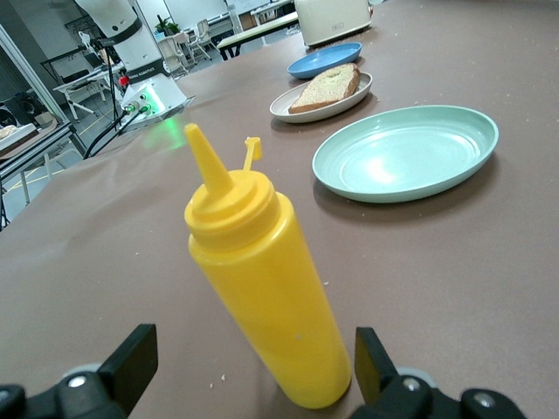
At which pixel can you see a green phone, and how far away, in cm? The camera can't see the green phone from here.
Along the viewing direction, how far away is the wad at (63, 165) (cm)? I can't tell, because I don't see any wad.
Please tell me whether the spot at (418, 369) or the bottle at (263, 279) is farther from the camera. the spot at (418, 369)
